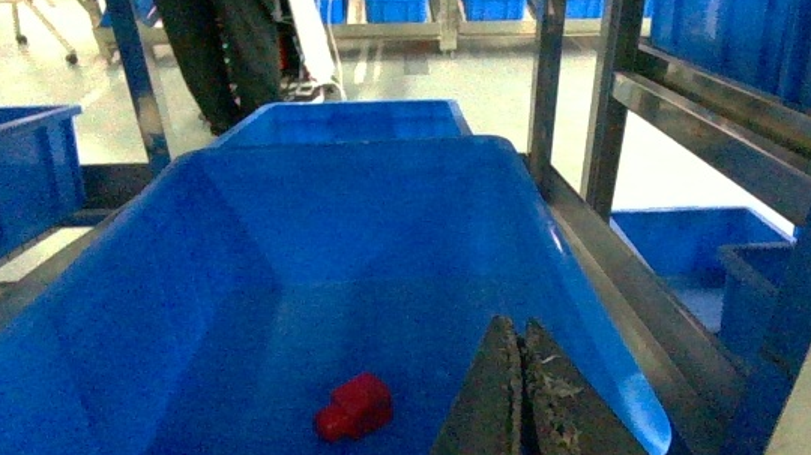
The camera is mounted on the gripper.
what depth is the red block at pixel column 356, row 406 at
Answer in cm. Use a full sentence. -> In camera coordinates, the red block at pixel column 356, row 406 has a depth of 47.1 centimetres.
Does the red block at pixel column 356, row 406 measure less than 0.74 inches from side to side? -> No
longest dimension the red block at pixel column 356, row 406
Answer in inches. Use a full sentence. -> The longest side of the red block at pixel column 356, row 406 is approximately 2.5 inches.
